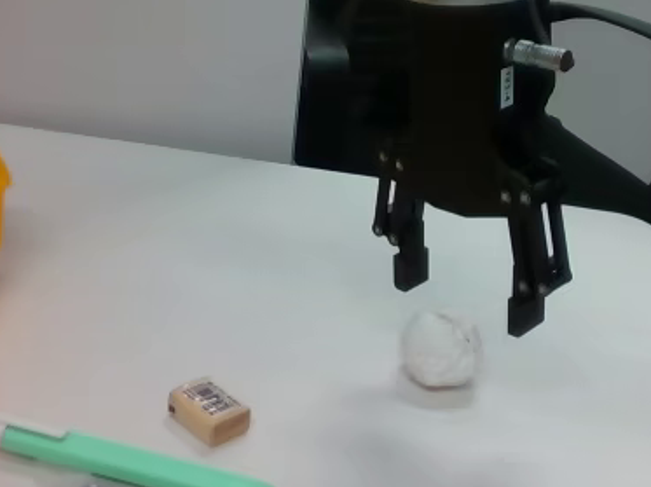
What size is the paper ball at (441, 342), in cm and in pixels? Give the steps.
Actual size ≈ 3.9 cm
Edges: (441, 309), (441, 390)
Apparent size = 390 − 309 = 81 px
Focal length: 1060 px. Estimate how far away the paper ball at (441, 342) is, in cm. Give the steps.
Depth = focal length × actual size / apparent size = 1060 × 3.9 / 81 = 51.0 cm
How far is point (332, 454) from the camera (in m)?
0.461
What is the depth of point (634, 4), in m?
2.568
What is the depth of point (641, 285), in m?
0.655
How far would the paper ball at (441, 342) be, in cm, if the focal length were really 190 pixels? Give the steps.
Depth = focal length × actual size / apparent size = 190 × 3.9 / 81 = 9.1 cm
